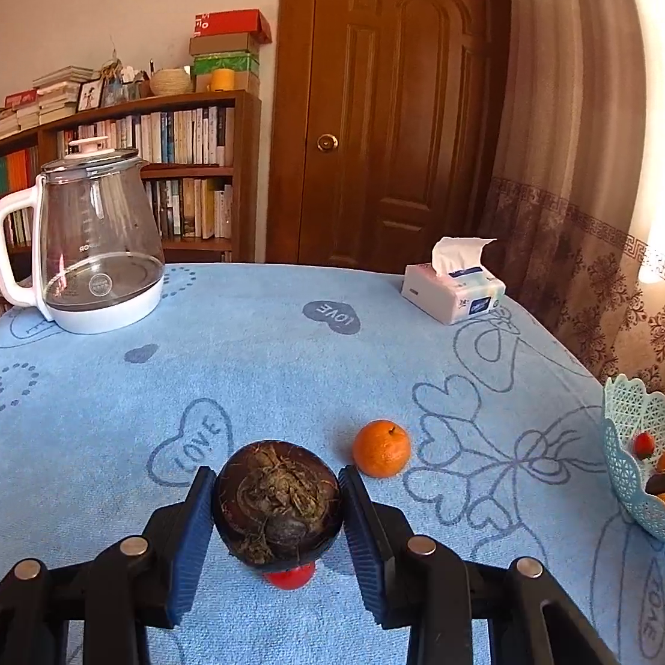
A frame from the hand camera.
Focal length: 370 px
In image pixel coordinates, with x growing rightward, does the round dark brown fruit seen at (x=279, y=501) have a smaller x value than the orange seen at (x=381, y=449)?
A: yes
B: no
A: yes
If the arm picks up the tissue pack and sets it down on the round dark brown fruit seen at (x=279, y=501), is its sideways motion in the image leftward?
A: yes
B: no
A: yes
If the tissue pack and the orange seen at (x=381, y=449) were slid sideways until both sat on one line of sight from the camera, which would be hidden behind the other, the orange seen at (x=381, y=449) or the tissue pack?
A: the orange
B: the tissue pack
B: the tissue pack
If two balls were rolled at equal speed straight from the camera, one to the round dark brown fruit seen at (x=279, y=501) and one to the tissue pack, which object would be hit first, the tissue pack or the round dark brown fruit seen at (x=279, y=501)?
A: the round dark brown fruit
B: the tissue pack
A: the round dark brown fruit
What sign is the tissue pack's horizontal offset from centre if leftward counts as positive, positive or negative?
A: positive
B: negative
B: negative
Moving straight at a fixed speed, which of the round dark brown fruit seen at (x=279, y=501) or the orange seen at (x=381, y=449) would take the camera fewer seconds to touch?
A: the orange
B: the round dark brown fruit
B: the round dark brown fruit
